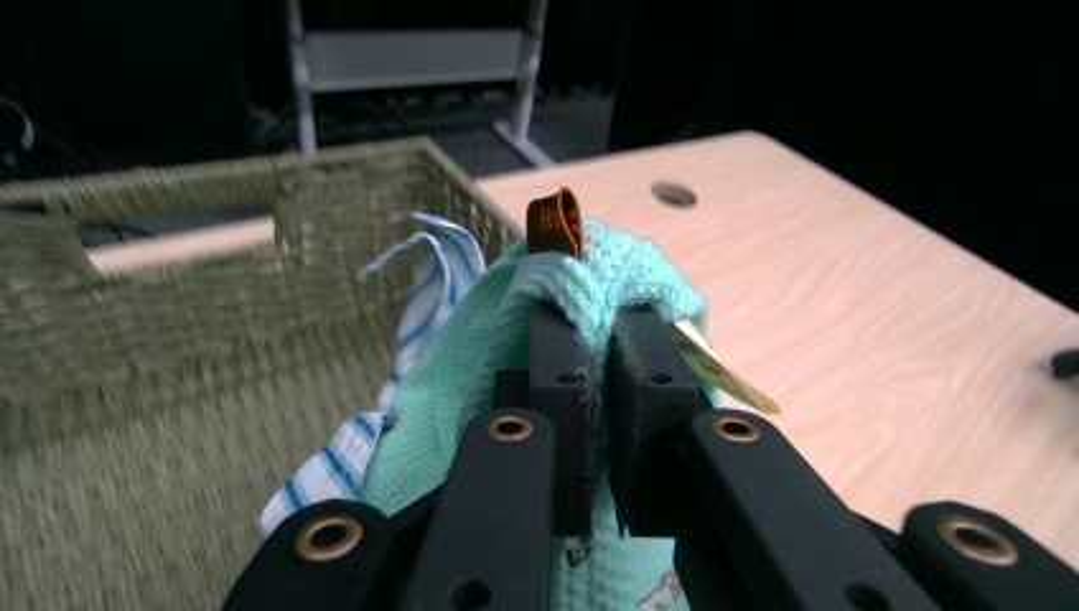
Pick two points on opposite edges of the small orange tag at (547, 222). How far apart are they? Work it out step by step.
True span ≈ 1.2 cm
Edge pixels: (528, 222), (581, 222)
Apparent span = 581 - 528 = 53 px
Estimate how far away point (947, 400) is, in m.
0.40
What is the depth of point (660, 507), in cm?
8.1
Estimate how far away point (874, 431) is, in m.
0.37
